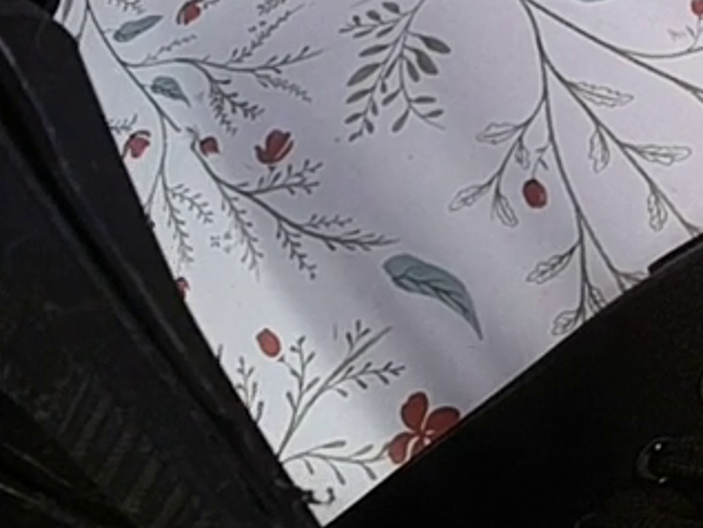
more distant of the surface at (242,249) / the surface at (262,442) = surface at (242,249)
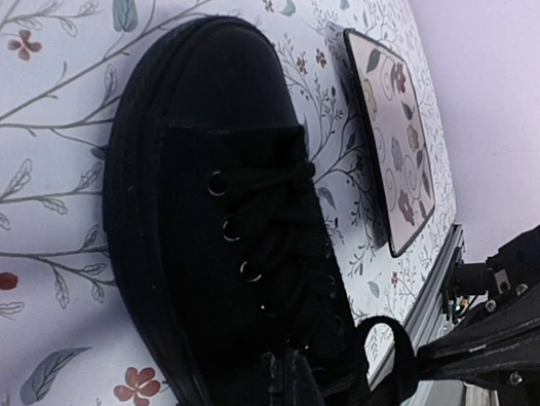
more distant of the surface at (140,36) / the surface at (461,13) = surface at (461,13)
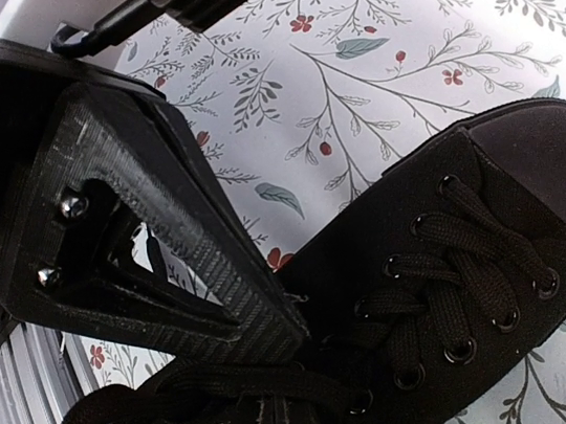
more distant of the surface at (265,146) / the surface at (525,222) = surface at (265,146)
